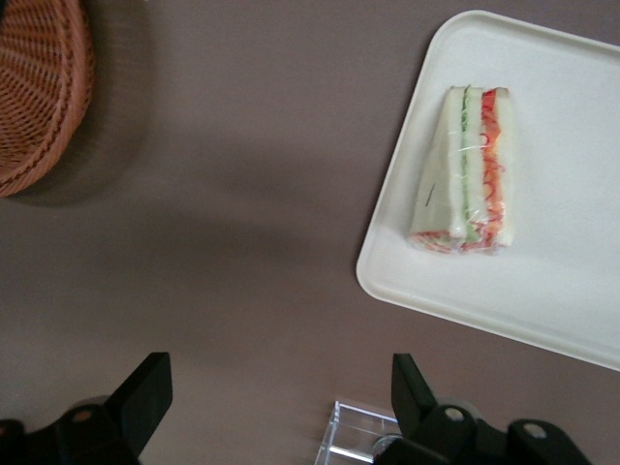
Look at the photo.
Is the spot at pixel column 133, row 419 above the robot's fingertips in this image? No.
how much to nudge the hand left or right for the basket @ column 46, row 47 22.9 cm to the left.
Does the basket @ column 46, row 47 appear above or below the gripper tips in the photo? Above.
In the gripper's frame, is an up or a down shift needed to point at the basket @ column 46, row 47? Up.
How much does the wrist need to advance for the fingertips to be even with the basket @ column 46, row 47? Around 21.3 cm.
